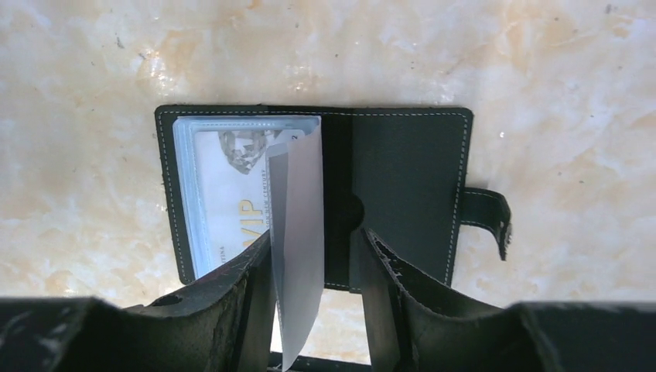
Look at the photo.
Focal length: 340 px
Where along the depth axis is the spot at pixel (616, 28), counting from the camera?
Around 15.0 cm
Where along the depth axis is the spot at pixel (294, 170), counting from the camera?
Around 13.6 cm
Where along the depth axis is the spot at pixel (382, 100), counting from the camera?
Around 16.5 cm
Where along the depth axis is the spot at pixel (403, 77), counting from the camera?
Around 16.1 cm
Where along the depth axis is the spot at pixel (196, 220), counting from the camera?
Around 17.8 cm
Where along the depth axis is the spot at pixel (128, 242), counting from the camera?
Around 19.7 cm
